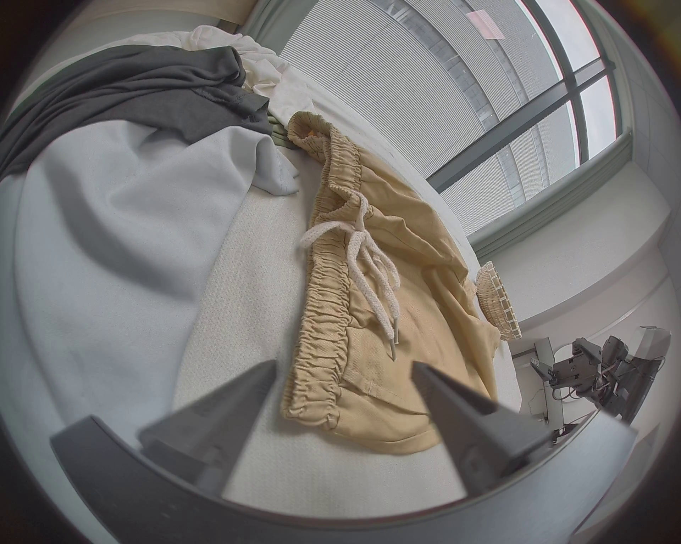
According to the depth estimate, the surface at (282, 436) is 0.07 meters from the camera.
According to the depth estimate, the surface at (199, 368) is 0.06 meters from the camera.
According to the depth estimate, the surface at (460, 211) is 1.38 meters from the camera.
